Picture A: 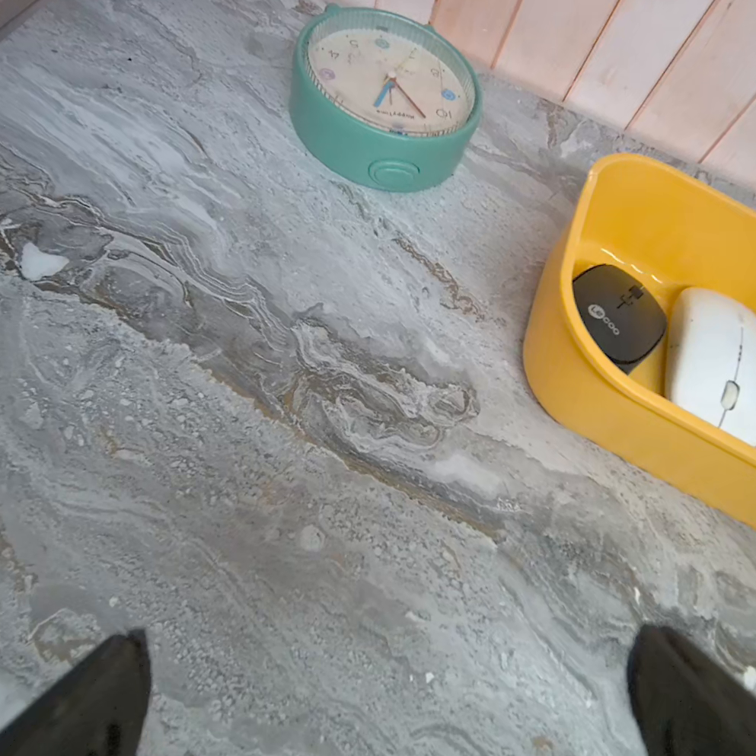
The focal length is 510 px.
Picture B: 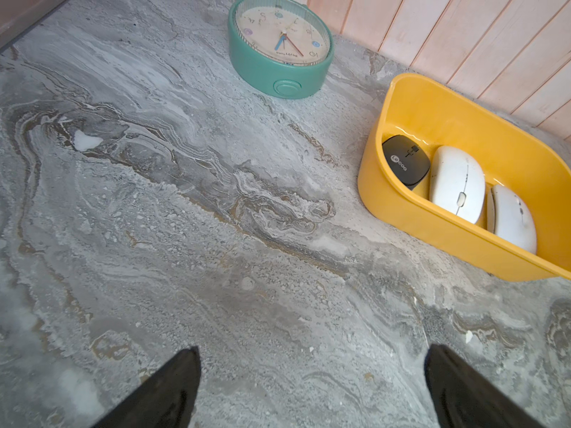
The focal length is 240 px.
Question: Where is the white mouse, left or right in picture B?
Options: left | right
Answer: right

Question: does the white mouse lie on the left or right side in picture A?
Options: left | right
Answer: right

